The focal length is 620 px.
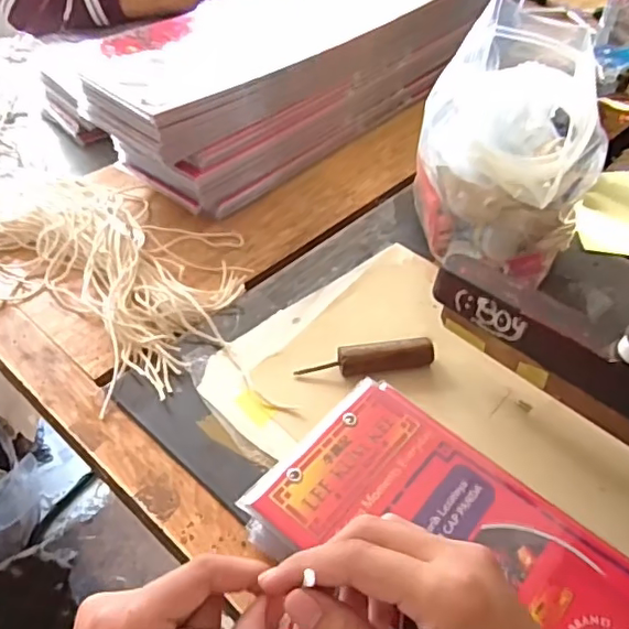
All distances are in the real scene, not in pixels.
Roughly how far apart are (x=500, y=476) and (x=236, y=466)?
157 millimetres

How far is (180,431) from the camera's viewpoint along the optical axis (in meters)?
0.399

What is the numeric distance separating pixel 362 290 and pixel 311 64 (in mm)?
233

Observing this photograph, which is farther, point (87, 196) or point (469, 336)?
point (87, 196)

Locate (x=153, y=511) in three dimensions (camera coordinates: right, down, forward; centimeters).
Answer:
(-9.6, 11.8, 36.1)

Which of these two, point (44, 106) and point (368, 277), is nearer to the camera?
point (368, 277)

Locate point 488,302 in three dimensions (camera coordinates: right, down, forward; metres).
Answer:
(0.108, -0.007, 0.394)

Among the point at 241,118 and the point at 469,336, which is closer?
the point at 469,336

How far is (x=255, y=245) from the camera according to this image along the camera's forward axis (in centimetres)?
53.9

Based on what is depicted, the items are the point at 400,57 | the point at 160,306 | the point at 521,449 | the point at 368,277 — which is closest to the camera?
the point at 521,449

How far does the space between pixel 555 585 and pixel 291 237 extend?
34.7 centimetres

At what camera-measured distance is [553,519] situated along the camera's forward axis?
32.6 cm

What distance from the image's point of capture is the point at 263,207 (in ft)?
1.897

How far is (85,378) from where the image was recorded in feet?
1.403

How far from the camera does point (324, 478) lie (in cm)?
33.0

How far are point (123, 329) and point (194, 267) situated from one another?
0.304ft

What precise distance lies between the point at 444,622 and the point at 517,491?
0.439 feet

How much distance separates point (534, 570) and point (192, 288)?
0.315 metres

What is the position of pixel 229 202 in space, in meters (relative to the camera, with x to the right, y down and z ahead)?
(-0.076, -0.098, 0.555)

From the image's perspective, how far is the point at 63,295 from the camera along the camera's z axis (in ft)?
1.585

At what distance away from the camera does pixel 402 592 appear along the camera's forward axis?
0.745 ft

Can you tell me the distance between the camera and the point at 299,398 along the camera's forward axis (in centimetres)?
41.7

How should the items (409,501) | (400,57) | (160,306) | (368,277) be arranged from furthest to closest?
(400,57)
(368,277)
(160,306)
(409,501)
